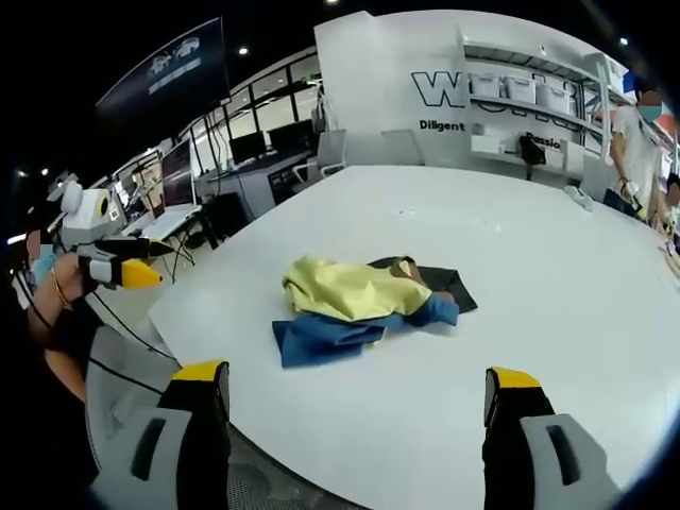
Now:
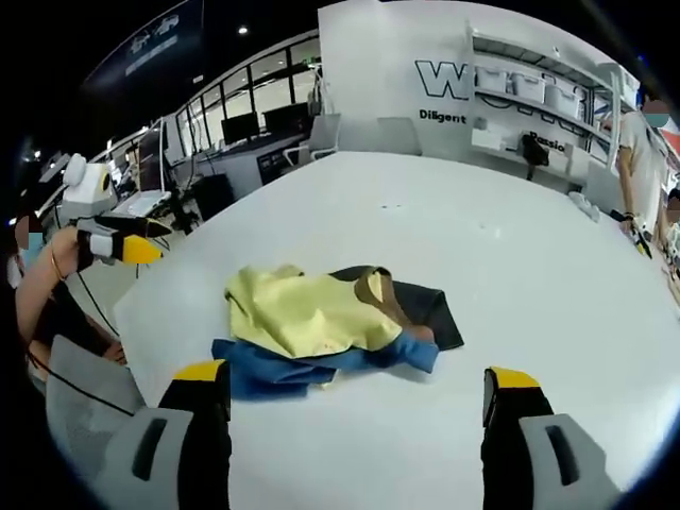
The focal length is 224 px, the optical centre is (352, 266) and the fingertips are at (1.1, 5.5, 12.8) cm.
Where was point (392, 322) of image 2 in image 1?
[424, 287]
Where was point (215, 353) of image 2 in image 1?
[276, 331]
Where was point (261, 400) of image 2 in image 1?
[323, 360]
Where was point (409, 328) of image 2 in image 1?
[436, 292]
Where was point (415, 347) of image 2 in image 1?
[442, 305]
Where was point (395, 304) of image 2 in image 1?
[421, 281]
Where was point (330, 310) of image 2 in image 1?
[379, 281]
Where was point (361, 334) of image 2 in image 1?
[401, 300]
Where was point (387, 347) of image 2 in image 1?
[420, 309]
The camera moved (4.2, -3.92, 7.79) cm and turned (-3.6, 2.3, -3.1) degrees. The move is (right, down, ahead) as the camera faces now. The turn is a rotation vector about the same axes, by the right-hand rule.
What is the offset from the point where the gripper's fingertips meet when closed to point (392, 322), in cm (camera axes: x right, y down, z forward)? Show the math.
Same point in image 1: (424, 287)
Lens distortion: small
With the camera's turn undone = (424, 287) rotated by (3.6, -2.3, 3.1) degrees = (413, 276)
Shift in y = 276 - 322 = -46 px
Pixels from centre = 276 - 266 = 10 px
Depth = (focal length * move down - pixels from centre * move ahead) / shift = (224 * (-3.92) - 10 * 7.79) / (-46) = (-878.08 - 77.9) / (-46) = -955.98 / (-46) = 20.8 cm
Right of the camera: about 3.8 cm
Down from the camera: about 5.4 cm
From the fingertips = (right, down, depth) - fingertips = (3.8, 5.4, 20.8) - (1.1, 5.5, 12.8) = (2.7, -0.1, 8.0) cm
Would closing now pinch that exact spot? no
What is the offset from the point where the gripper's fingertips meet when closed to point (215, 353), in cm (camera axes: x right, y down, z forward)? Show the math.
Same point in image 1: (276, 331)
Lens distortion: too large to triangulate
Depth: about 22.6 cm
Right of the camera: about -17.1 cm
Down from the camera: about 10.8 cm
From the fingertips = (right, down, depth) - fingertips = (-17.1, 10.8, 22.6) - (1.1, 5.5, 12.8) = (-18.2, 5.3, 9.8) cm
Would closing now pinch that exact spot? no
